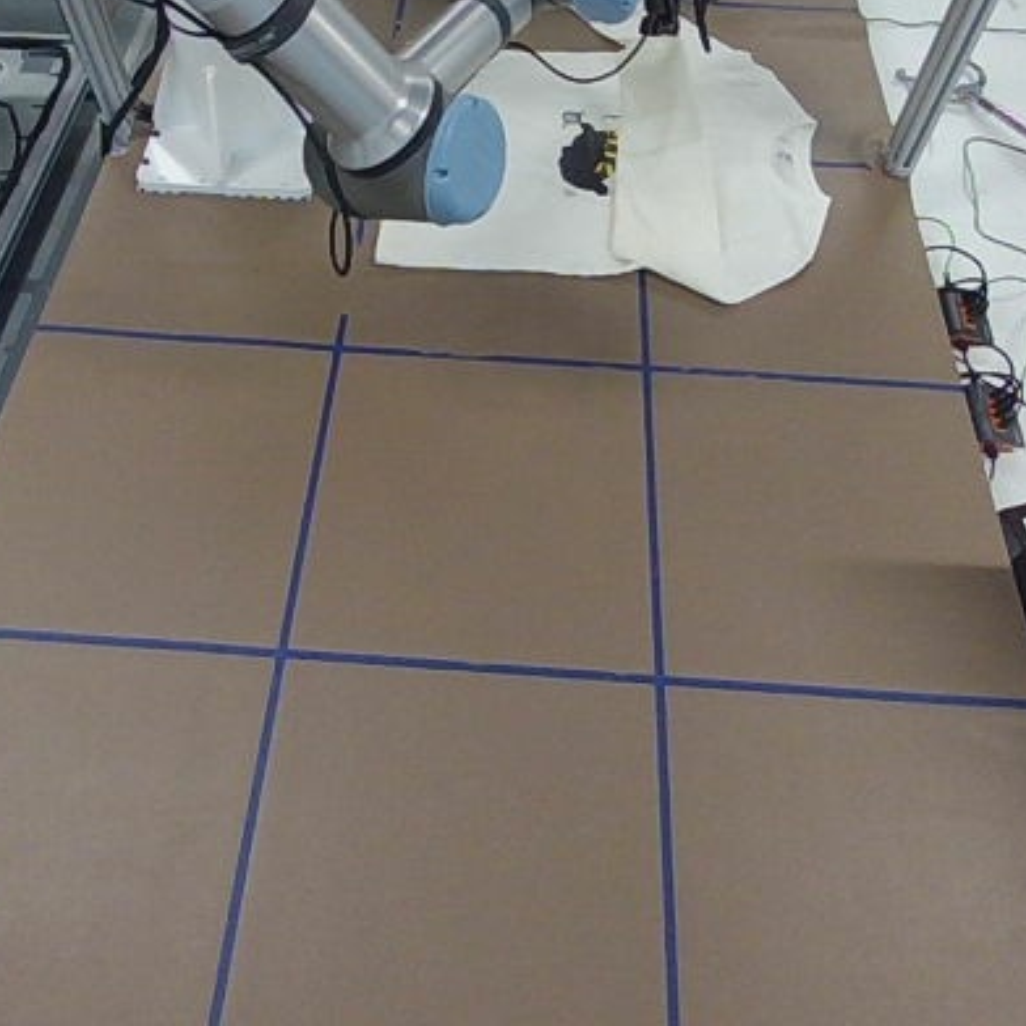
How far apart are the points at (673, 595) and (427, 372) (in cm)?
40.9
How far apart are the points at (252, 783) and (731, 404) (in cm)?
70.6
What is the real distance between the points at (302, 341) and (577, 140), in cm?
54.8
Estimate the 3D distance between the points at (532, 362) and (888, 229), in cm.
57.5
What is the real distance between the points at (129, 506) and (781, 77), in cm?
120.5
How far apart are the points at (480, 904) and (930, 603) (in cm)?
57.6
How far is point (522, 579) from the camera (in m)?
1.075
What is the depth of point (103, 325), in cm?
127.4
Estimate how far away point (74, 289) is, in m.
1.312
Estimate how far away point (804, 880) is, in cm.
90.2
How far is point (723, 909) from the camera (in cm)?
89.1
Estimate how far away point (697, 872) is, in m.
0.908
